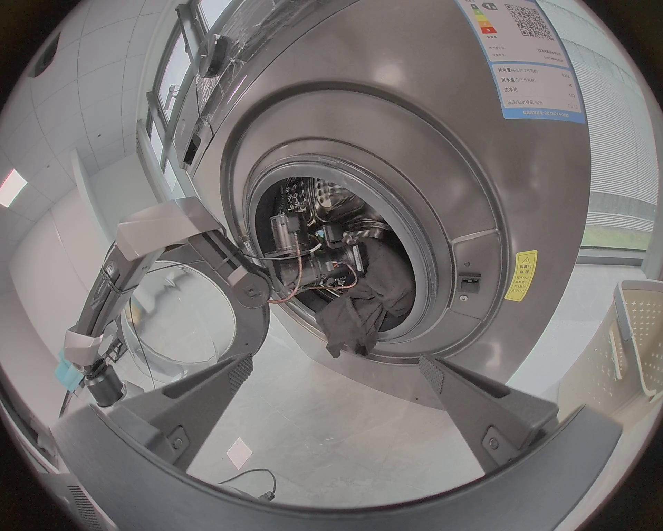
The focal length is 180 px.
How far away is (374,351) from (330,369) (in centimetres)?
35.3

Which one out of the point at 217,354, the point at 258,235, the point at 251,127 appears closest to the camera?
the point at 251,127

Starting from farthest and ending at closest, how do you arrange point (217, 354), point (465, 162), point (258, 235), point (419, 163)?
point (217, 354) > point (258, 235) > point (419, 163) > point (465, 162)

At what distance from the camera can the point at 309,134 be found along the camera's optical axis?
14.8cm

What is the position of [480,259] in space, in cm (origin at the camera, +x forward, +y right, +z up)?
(12.8, 12.8, 0.4)

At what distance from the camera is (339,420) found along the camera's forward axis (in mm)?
432

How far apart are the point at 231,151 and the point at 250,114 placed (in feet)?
0.257

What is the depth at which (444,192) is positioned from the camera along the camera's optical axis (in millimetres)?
118

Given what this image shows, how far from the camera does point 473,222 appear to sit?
116mm

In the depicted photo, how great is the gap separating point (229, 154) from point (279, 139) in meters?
0.106

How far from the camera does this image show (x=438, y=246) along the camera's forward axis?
0.483ft

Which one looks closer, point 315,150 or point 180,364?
point 315,150

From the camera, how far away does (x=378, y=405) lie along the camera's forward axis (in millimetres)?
438

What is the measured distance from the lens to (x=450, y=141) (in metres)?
0.091

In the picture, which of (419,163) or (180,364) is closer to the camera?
(419,163)

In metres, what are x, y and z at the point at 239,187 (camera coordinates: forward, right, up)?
(0.257, -0.149, 0.124)

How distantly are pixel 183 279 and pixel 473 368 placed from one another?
544mm

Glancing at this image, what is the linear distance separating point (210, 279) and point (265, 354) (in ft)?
1.920

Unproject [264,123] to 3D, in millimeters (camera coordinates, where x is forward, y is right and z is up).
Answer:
(159, -74, 155)

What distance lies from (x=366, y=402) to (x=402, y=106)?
25.31 inches

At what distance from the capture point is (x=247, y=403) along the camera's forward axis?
559 millimetres

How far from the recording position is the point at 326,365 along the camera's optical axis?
60.1cm
